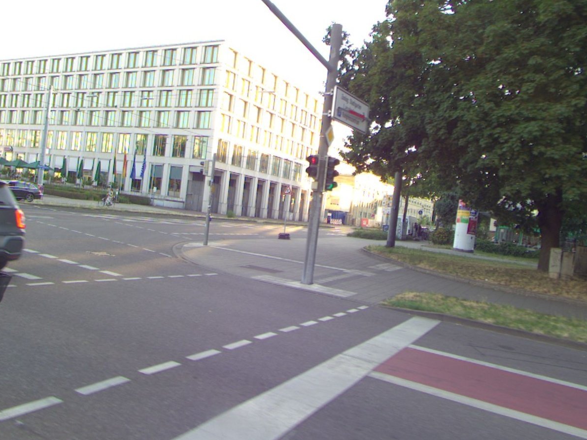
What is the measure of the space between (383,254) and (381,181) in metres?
6.65

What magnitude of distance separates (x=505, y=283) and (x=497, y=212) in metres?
2.78

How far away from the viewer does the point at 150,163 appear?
233 feet

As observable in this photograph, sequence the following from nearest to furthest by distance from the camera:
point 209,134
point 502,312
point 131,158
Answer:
point 502,312 < point 209,134 < point 131,158

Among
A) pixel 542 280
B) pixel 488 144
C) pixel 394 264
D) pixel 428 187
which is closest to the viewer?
pixel 488 144

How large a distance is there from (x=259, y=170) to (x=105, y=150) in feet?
80.9

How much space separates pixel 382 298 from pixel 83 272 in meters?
6.70

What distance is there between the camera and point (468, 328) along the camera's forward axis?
950 centimetres

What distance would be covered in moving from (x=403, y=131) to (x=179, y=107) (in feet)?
191

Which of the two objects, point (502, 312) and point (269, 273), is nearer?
point (502, 312)

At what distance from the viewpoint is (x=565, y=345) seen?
8989mm

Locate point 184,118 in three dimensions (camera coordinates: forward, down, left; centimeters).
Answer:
(6863, -1403, 1572)

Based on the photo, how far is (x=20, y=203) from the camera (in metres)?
7.14

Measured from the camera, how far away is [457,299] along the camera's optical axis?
12310 mm

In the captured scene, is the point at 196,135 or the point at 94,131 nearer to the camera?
the point at 196,135

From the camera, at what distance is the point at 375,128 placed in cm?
1778

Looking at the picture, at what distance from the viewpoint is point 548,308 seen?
13.0m

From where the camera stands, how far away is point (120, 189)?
2560 inches

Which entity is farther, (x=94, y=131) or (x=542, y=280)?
(x=94, y=131)

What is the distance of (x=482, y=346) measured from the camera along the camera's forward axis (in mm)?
7957

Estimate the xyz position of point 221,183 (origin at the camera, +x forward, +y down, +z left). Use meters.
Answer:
(68.93, -5.02, 10.34)

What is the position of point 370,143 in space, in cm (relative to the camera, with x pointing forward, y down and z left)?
(1685, -253, -260)

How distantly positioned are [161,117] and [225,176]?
13.2 metres
